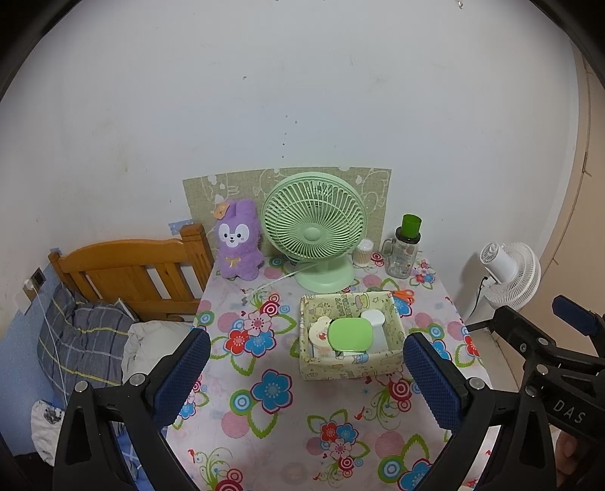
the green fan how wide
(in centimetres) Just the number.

21.5

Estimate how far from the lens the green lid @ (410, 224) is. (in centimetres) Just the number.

54.5

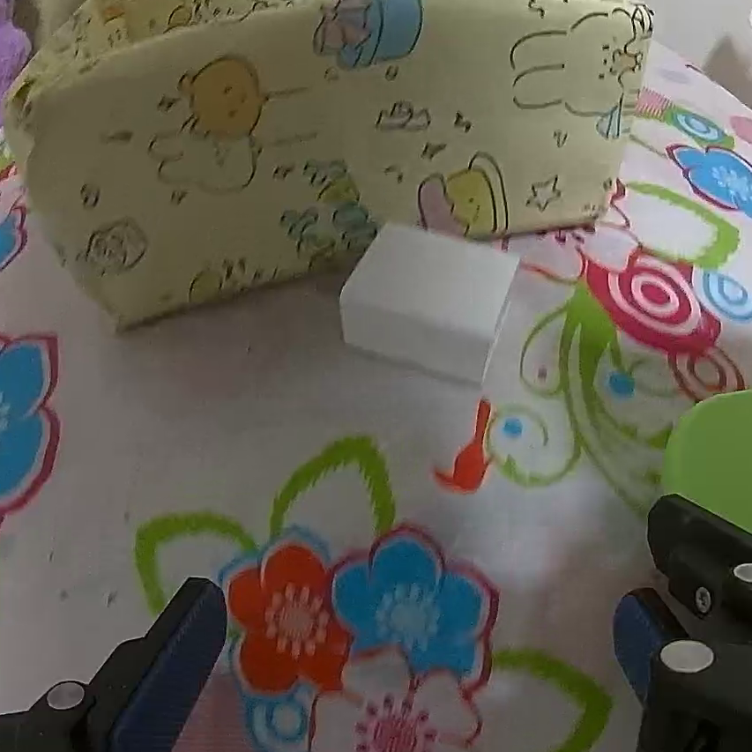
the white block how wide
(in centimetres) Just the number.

4.5

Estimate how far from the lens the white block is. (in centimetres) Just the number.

14.9

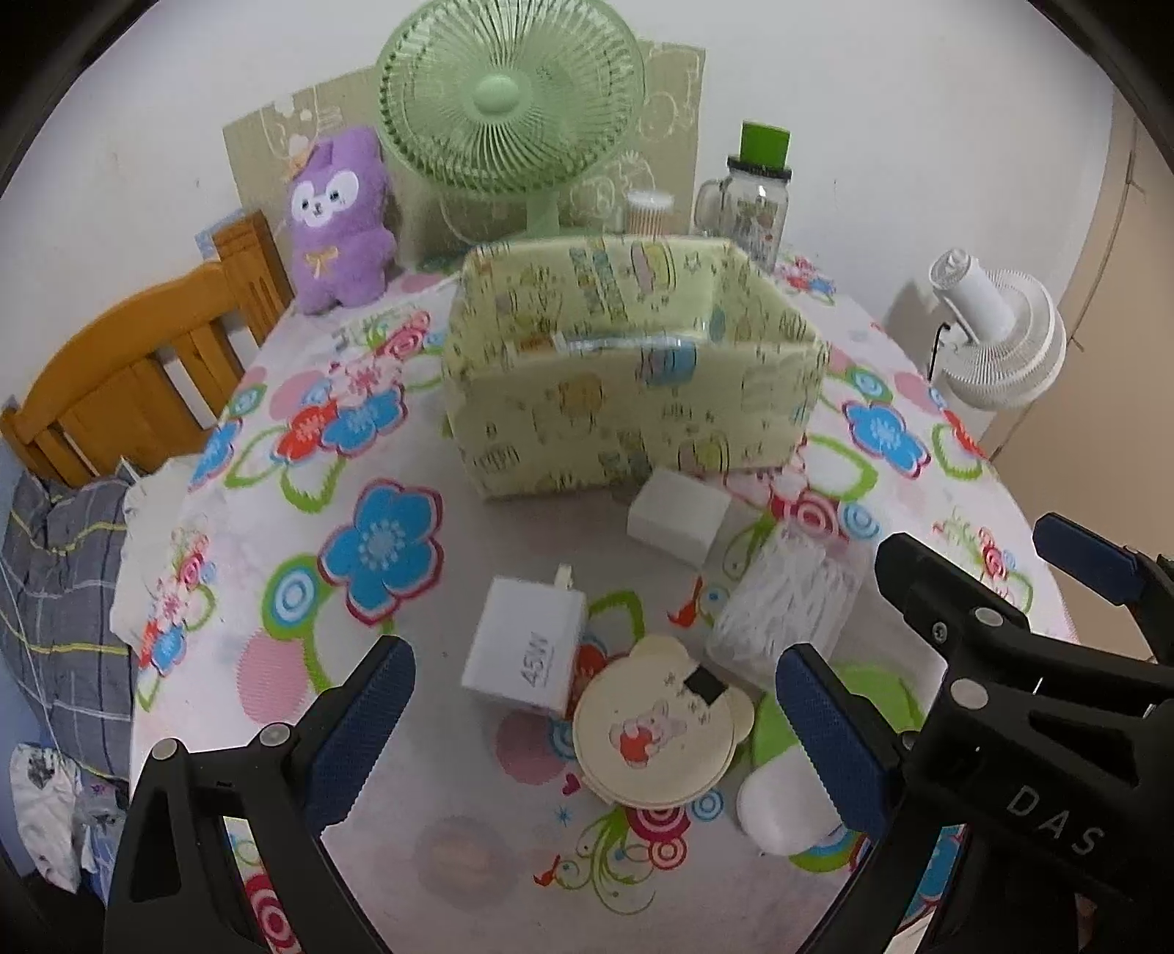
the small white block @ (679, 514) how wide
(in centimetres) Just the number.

4.5

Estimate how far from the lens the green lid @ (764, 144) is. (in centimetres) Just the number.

32.1

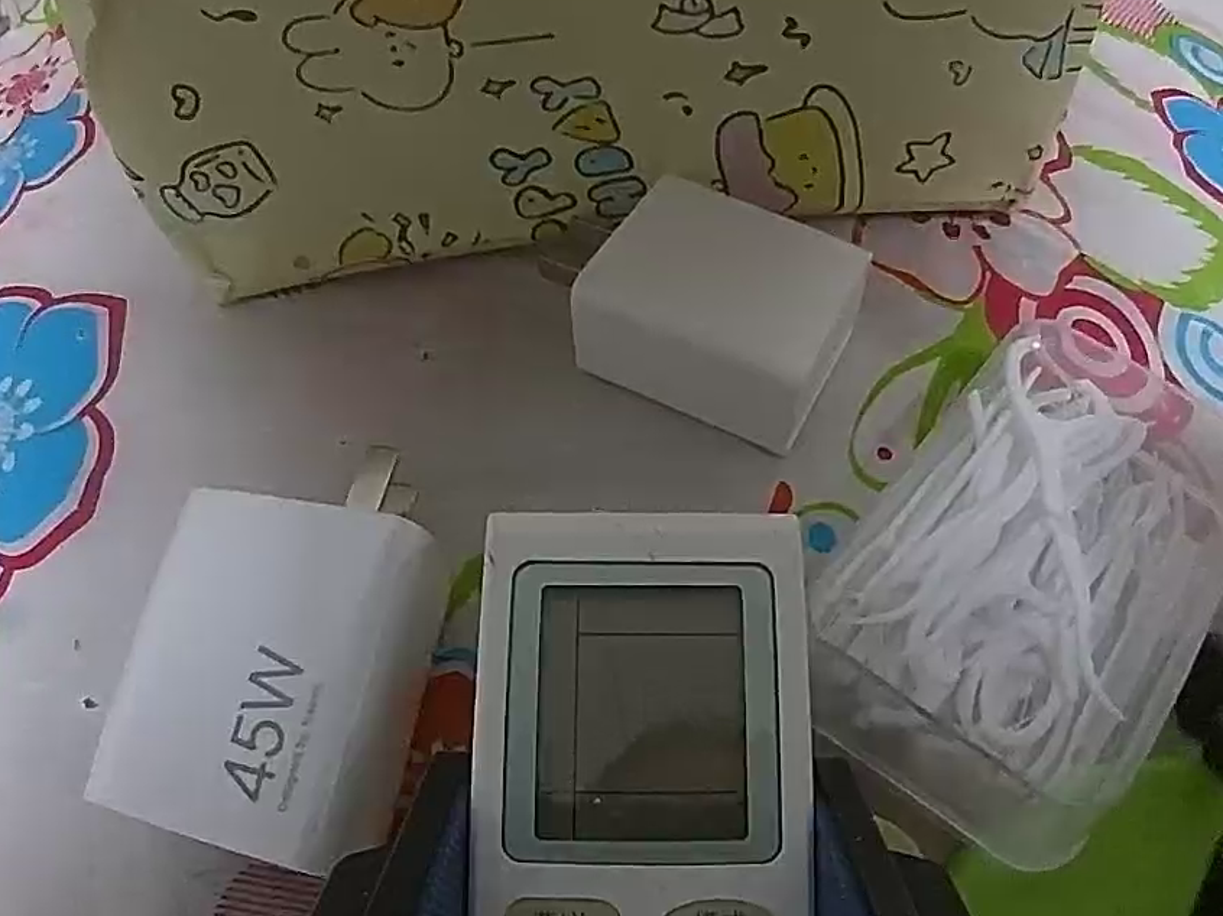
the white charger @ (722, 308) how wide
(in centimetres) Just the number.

4.8

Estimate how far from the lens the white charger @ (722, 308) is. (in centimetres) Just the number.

15.2

